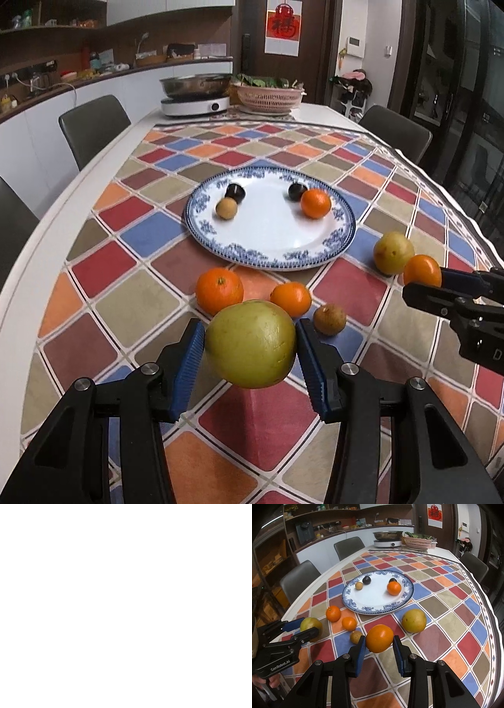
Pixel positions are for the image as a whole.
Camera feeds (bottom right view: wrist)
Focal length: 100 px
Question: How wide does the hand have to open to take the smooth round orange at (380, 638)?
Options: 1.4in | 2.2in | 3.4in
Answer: 1.4in

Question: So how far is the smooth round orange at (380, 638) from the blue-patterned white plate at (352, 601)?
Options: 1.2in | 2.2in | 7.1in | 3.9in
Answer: 7.1in

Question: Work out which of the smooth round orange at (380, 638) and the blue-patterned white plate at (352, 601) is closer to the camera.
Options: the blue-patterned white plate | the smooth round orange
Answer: the smooth round orange

